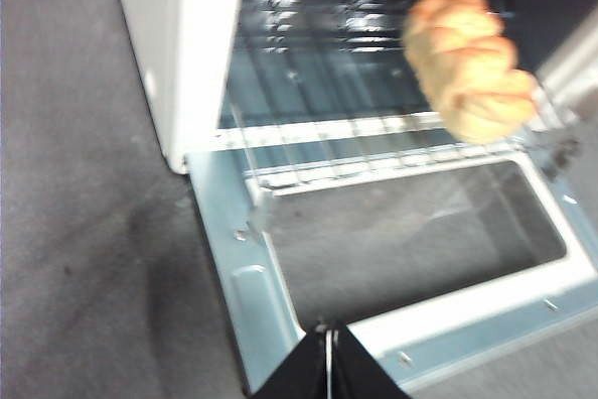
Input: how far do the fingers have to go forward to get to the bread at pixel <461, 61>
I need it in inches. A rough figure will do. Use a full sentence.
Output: The along-axis distance from the fingertips to the bread at pixel <461, 61> works out to 7 in.
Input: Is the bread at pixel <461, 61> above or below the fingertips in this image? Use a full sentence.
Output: In the image, the bread at pixel <461, 61> is above the fingertips.
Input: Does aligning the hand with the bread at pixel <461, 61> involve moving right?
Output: yes
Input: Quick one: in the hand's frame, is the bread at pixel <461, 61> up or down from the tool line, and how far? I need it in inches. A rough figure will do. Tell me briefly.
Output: Move 3 in up.
